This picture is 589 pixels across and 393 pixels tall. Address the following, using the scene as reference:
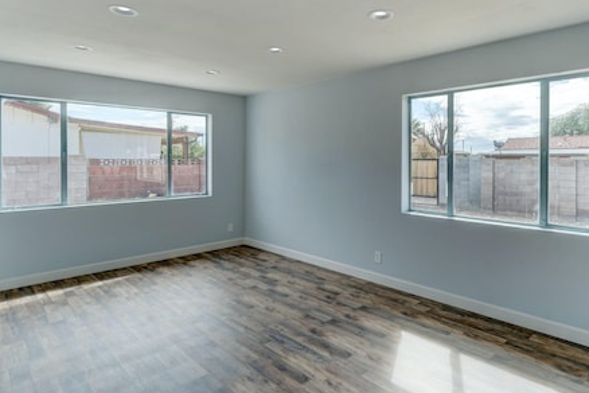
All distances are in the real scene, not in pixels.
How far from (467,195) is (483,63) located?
4.30 feet

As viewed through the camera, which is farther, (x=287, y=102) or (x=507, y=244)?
(x=287, y=102)

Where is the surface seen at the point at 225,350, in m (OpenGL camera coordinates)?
(-0.51, -1.17, -2.98)

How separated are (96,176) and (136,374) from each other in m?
3.16

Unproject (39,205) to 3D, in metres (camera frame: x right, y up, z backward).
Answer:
(-3.01, -0.07, -4.70)

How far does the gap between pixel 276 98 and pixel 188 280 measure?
288 cm

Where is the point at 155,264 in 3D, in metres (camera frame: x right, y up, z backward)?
(-1.89, -0.91, -5.37)

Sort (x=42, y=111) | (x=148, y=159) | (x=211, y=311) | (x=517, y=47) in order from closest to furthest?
(x=517, y=47), (x=211, y=311), (x=42, y=111), (x=148, y=159)

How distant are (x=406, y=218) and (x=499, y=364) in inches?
66.4

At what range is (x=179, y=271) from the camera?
5.01 metres

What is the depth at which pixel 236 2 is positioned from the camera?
2413 mm

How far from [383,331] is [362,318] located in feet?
1.01

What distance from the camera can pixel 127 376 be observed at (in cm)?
272

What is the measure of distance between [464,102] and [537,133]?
0.76m

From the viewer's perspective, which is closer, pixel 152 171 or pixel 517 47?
pixel 517 47

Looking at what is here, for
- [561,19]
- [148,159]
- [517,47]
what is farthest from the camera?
[148,159]

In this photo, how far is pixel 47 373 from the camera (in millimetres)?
2803

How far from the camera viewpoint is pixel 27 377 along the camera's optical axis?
2765 millimetres

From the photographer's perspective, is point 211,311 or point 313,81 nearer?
point 211,311

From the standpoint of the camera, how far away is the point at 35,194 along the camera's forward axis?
465 centimetres

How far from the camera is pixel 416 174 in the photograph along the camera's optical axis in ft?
13.0

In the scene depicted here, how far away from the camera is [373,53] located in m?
3.50

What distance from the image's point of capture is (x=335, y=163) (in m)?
4.73
